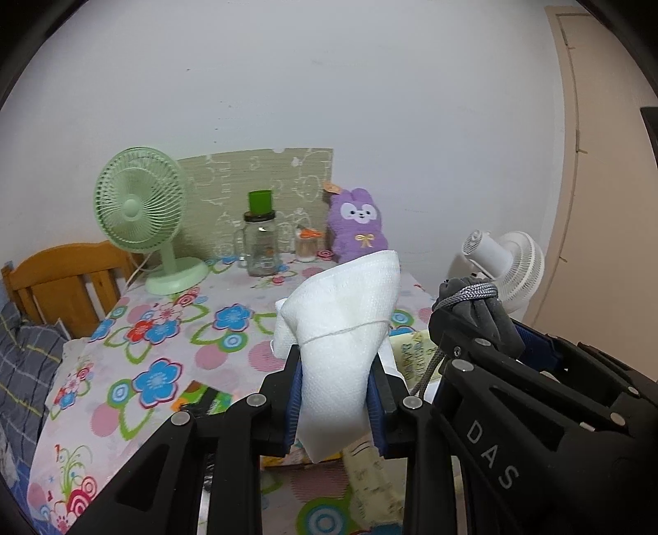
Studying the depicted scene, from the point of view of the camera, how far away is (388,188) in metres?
0.665

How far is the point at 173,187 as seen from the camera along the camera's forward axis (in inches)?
14.49

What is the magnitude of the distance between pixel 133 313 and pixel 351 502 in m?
0.510

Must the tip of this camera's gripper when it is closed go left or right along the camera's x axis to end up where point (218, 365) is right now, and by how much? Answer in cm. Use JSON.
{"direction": "left", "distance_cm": 16.0}

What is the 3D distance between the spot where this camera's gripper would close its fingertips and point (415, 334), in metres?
0.141

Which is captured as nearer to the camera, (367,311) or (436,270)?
(367,311)

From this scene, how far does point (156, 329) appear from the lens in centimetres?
37.4

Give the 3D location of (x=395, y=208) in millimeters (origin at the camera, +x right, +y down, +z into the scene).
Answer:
(187, -231, 698)

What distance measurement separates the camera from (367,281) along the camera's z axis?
0.376 feet

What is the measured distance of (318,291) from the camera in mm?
116

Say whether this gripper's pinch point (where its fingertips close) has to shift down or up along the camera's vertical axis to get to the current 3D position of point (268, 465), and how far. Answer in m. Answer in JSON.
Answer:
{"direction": "down", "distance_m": 0.136}

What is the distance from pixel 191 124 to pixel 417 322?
2.265ft

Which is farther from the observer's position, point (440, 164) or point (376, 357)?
point (440, 164)

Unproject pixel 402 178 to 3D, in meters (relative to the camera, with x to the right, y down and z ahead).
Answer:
(0.203, -0.311, 0.657)

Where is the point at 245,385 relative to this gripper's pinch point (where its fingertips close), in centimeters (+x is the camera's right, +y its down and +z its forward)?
(-11.1, 9.1, 16.4)

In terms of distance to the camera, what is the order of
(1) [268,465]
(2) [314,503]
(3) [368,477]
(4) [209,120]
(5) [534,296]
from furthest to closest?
1. (5) [534,296]
2. (4) [209,120]
3. (1) [268,465]
4. (2) [314,503]
5. (3) [368,477]

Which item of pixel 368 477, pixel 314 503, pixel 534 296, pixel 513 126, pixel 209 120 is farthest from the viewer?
pixel 534 296

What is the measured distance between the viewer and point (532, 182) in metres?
0.729

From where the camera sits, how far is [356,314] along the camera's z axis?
10.8 centimetres

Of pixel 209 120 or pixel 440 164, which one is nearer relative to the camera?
pixel 209 120

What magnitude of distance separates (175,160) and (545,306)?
5.104ft

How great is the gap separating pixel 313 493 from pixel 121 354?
14.48 inches

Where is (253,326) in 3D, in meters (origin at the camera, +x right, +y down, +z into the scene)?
(-0.129, 0.065, 0.403)

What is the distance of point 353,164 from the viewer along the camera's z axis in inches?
24.20

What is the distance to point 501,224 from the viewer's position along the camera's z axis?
799 mm

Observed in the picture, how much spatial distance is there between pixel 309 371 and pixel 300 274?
1.578 feet

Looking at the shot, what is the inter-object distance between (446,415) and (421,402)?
13 mm
